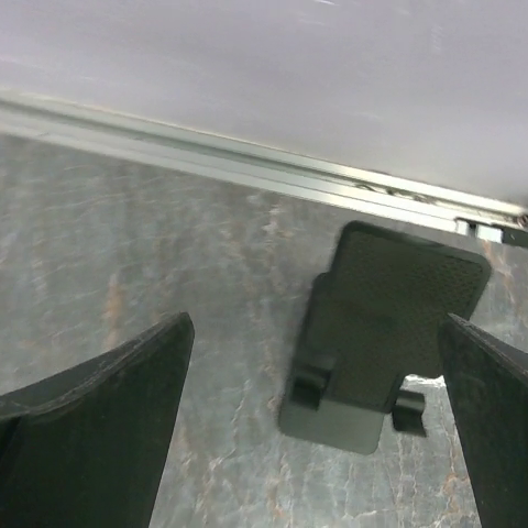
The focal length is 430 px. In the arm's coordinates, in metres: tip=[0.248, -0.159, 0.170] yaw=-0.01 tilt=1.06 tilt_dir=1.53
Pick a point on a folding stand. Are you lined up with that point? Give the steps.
Folding stand: at (382, 331)
Where the gripper would land if it went straight down: (309, 331)
Offset right in the picture: about 0.031 m
Offset up in the picture: about -0.002 m
Picture right, in the arm's axes = (cos(yaw), sin(yaw)) = (cos(-0.01), sin(-0.01)) = (1.000, -0.010)
Picture up, in the arm's axes = (-sin(yaw), cos(yaw)) = (0.010, 1.000)
Move = offset right * picture right + offset up * picture up = 0.031 * (1.000, -0.010) + (-0.002) * (0.010, 1.000) = (0.031, -0.002) m
New position = tip + move = (0.248, -0.159) + (0.031, -0.002) = (0.279, -0.161) m
Length of the move = sqrt(0.031^2 + (-0.002)^2) = 0.031 m
Lined up (within 0.02 m)? 0.031 >= 0.02, so no
